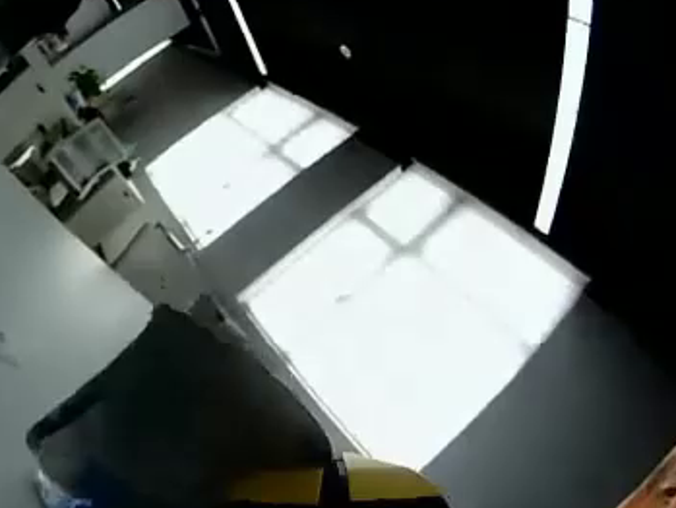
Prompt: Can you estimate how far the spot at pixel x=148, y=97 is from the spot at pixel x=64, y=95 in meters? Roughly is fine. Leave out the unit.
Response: 2.8

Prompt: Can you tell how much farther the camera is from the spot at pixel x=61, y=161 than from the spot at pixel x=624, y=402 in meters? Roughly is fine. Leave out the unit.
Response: 0.8

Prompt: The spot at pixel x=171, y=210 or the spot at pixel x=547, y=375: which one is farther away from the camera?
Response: spot at pixel x=171, y=210

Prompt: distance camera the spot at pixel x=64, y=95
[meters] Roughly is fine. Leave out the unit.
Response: 2.6

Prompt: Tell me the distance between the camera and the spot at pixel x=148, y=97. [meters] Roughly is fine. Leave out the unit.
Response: 5.2

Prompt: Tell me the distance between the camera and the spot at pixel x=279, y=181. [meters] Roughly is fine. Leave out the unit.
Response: 3.6

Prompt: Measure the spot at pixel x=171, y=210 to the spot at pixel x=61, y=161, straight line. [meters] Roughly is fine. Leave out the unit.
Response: 1.3

